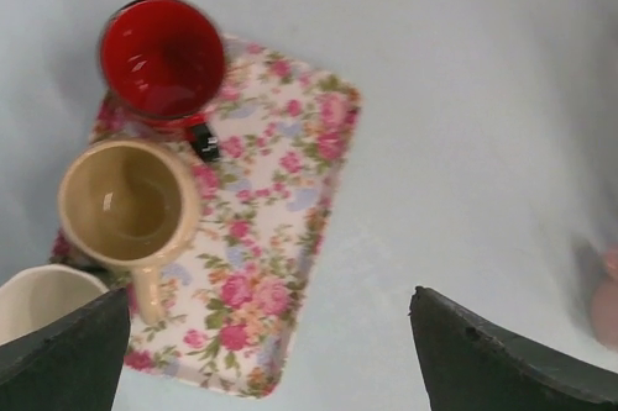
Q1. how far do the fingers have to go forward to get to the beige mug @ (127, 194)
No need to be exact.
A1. 19 cm.

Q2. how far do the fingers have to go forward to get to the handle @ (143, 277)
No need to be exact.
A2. 11 cm.

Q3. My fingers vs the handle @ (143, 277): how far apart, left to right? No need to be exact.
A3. Left 9 cm.

